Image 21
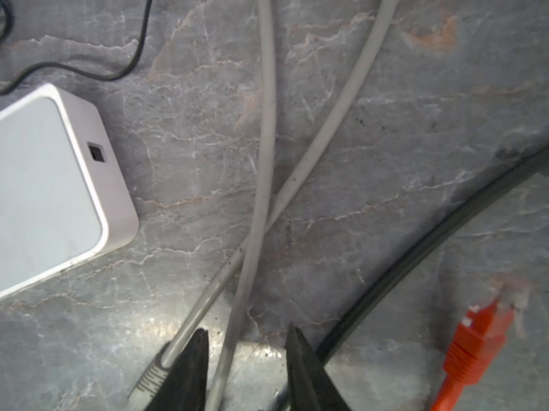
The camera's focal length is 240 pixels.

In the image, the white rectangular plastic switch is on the left.
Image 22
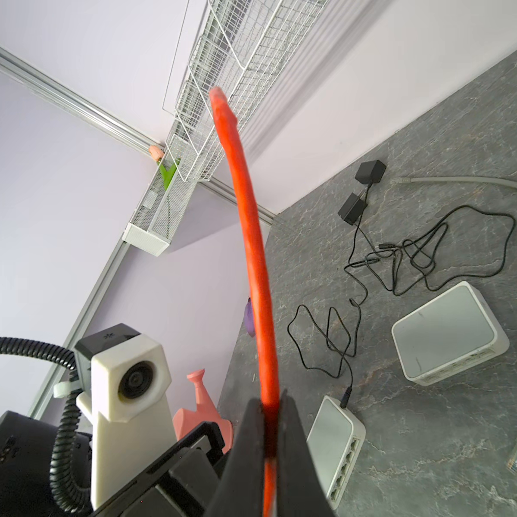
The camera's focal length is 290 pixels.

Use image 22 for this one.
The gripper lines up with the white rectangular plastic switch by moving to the right.
